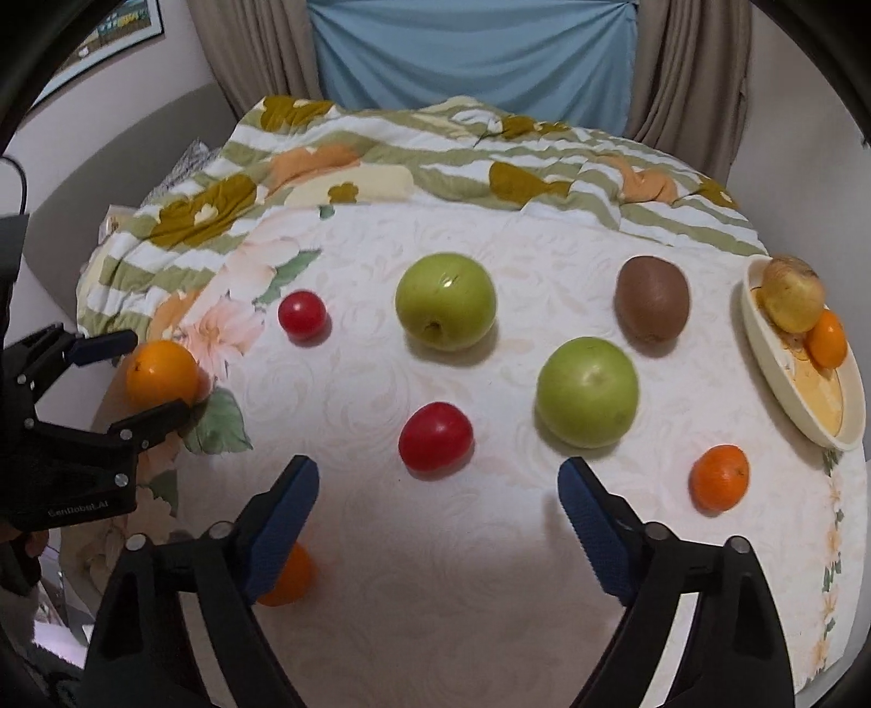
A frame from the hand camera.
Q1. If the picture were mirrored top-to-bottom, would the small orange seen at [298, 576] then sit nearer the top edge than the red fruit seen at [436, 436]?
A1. Yes

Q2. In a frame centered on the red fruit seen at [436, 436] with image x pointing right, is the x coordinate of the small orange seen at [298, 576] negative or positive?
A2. Negative

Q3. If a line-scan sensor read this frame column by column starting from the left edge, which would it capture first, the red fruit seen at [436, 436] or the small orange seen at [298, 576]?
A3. The small orange

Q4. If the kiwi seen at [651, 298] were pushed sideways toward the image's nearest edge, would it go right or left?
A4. Right

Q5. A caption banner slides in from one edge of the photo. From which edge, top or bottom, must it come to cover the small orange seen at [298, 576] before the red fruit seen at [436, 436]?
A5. Bottom

